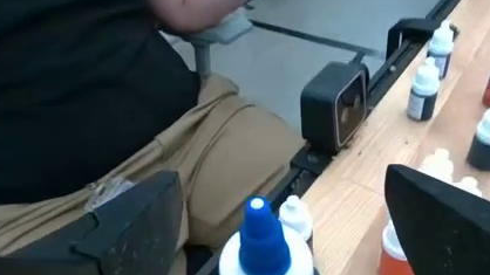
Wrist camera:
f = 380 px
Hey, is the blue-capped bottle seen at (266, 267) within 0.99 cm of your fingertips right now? no
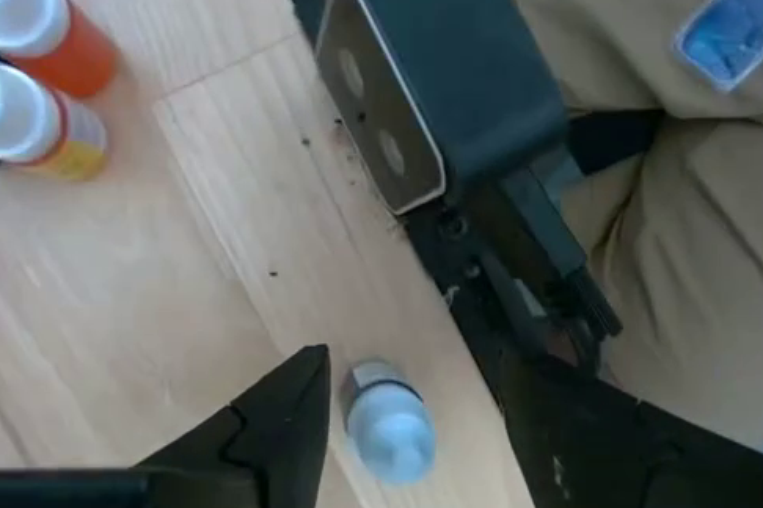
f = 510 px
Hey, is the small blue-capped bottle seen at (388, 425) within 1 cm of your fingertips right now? no
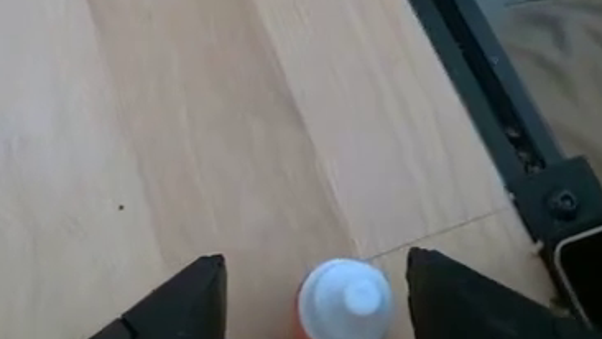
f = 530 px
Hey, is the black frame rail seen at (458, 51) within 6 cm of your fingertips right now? no
